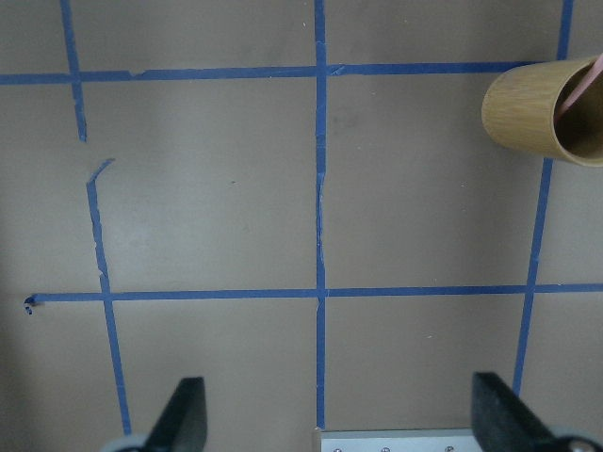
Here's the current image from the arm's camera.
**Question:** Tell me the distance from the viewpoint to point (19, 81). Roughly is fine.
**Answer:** Depth: 0.44 metres.

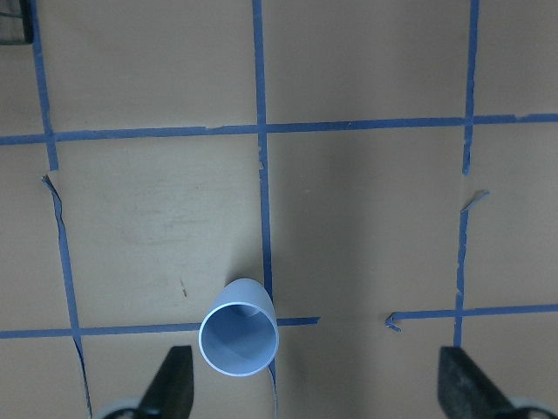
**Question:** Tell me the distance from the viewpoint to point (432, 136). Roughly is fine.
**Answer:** Depth: 0.47 metres.

